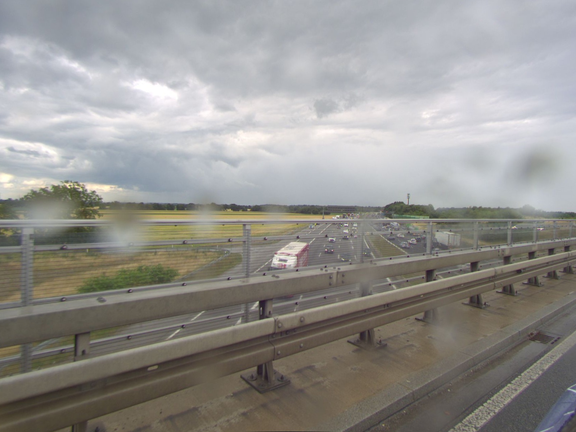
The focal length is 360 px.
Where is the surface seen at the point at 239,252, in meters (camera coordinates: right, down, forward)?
(-9.11, 6.63, 66.96)

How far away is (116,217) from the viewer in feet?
10.1

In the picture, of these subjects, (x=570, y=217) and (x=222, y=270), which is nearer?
(x=570, y=217)

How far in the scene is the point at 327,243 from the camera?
4694mm

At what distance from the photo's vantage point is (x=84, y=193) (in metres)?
73.5

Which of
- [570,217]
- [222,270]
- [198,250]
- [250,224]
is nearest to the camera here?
[250,224]

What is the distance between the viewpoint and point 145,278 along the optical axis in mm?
37813

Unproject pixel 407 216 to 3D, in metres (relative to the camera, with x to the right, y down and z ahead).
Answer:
(2.03, 0.02, 6.04)

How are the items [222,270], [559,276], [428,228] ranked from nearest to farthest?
1. [428,228]
2. [559,276]
3. [222,270]

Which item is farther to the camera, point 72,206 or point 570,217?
point 72,206

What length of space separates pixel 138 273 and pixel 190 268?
45.1ft

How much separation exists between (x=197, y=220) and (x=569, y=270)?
31.1 ft

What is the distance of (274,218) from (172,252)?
67794 mm

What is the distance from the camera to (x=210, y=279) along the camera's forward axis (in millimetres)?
43516

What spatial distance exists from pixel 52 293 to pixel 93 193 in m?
45.4

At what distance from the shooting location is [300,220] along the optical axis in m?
4.47

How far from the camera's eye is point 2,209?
2774 inches

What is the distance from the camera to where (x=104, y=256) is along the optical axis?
64048 millimetres

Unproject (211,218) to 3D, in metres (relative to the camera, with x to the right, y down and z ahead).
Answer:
(-0.79, 0.03, 3.69)

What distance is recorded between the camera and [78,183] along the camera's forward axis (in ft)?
245

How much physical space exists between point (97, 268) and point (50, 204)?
2222cm

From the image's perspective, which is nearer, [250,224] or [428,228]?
[250,224]

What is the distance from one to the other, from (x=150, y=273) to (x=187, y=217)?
40043 mm
